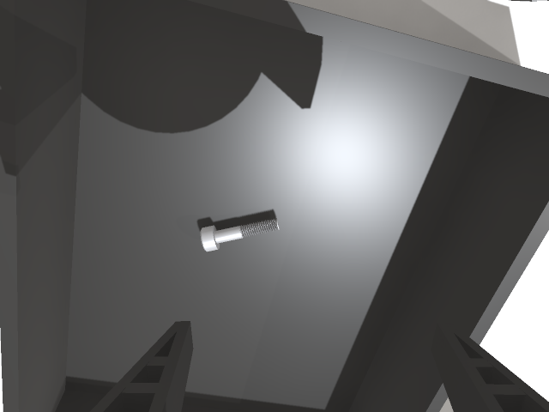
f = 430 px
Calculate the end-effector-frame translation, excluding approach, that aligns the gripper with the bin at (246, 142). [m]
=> 0.022 meters left / 0.018 meters up.
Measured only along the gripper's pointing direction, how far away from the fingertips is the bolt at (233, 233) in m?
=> 0.090 meters.
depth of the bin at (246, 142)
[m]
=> 0.188 meters.
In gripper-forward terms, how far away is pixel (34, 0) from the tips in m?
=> 0.051 meters.
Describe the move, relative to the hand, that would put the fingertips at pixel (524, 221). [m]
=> 0.080 meters right / 0.004 meters up / 0.053 meters forward.
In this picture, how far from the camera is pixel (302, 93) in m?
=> 0.180 meters.
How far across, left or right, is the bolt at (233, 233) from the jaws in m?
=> 0.028 meters left.
